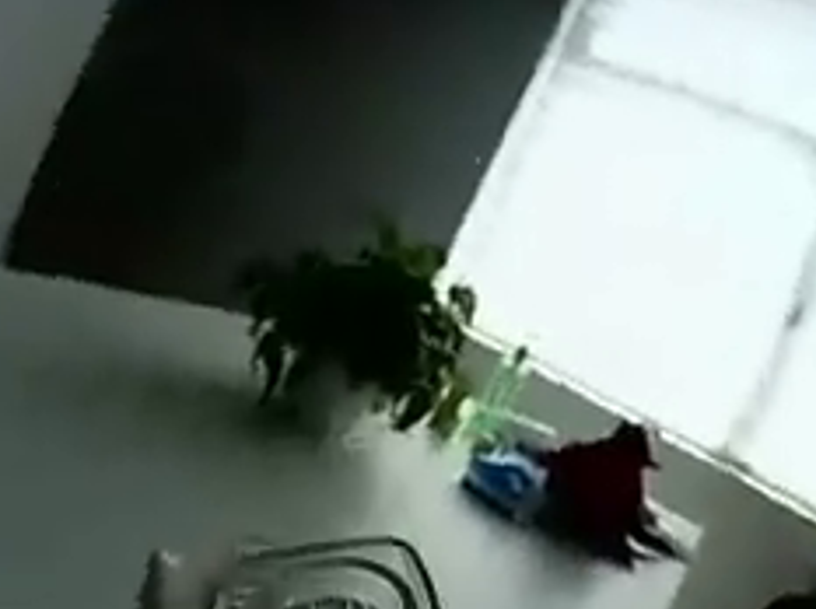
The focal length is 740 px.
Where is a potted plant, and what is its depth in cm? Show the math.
Position in the image: (355, 334)
Edges: (355, 419), (360, 251)
Size in pixels = √((360 - 355)² + (419 - 251)²) = 168 px
Physical size ≈ 25.6 cm
Depth = focal length · physical size / size in pixels = 740 · 25.6 / 168 = 112.8 cm
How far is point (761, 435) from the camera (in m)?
2.197
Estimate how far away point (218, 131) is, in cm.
323.2
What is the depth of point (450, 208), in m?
2.737
